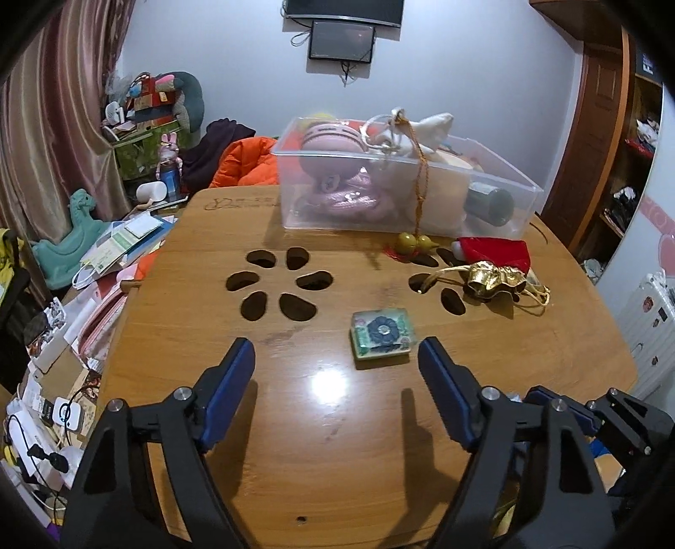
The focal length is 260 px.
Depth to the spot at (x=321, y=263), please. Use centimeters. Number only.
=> 19.7
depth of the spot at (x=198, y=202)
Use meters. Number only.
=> 0.254
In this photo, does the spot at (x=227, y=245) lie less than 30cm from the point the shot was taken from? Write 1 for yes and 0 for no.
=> 1
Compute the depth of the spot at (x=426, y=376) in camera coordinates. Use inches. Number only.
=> 4.1
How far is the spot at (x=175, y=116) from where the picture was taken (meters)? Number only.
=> 1.244
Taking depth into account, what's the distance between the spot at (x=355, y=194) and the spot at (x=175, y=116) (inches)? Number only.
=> 71.0
